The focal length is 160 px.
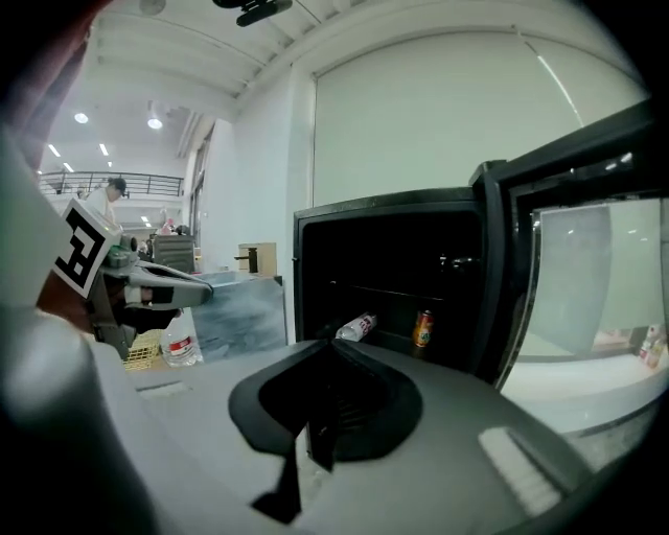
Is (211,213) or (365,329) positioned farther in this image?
(211,213)

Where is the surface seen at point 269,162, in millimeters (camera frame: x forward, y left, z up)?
(1049, 482, 762)

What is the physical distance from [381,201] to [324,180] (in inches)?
36.66

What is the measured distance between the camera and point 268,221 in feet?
3.54

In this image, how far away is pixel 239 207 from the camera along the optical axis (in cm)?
134.6

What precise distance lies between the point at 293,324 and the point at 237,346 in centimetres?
39.7

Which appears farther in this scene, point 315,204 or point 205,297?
point 315,204

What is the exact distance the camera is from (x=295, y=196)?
39.83 inches

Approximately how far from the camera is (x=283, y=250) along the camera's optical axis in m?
0.99

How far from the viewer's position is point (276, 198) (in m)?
1.01

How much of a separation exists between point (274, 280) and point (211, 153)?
302.2 centimetres

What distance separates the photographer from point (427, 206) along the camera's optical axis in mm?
207

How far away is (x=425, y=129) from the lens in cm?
62.9

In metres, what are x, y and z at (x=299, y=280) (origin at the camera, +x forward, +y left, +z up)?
(0.373, 0.078, -0.045)

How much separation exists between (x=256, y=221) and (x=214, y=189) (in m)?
1.44

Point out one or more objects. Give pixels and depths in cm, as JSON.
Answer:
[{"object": "upright can", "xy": [423, 329], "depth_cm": 42.2}, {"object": "labelled bottle", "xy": [358, 327], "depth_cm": 49.3}]

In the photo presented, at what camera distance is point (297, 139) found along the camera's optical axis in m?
0.97

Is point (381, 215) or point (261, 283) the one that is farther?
point (261, 283)
